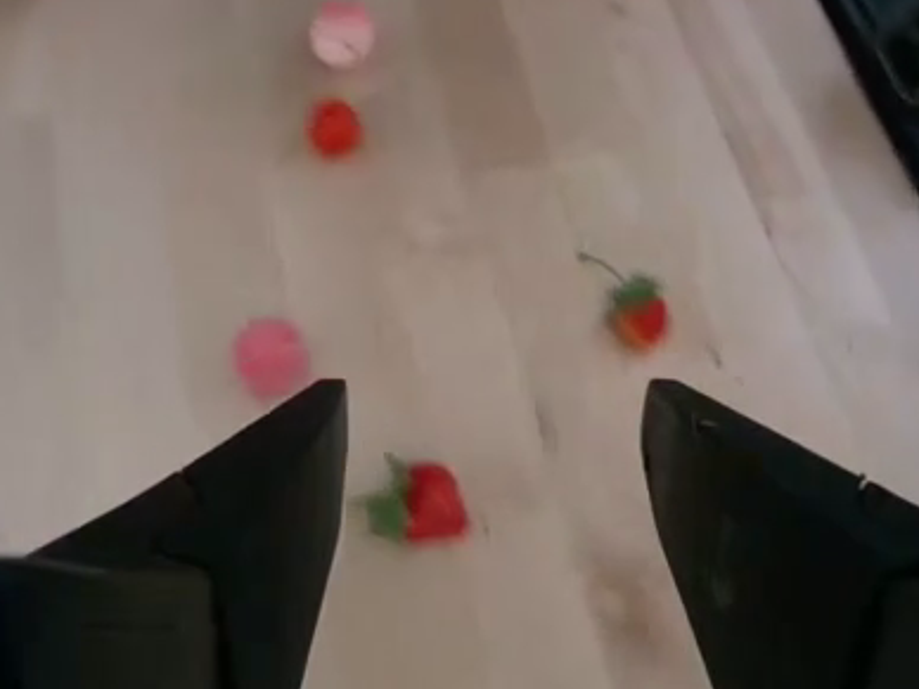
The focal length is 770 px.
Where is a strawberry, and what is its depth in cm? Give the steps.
Location: (418, 512)
Endpoints: (411, 543), (423, 463)
Size in pixels = sqrt((423 - 411)^2 + (543 - 463)^2) = 81 px
Actual size: about 3.0 cm
Distance = focal length * actual size / size in pixels = 770 * 3.0 / 81 = 28.5 cm
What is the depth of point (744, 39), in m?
0.43
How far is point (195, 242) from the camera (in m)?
0.35
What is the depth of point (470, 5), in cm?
41.7
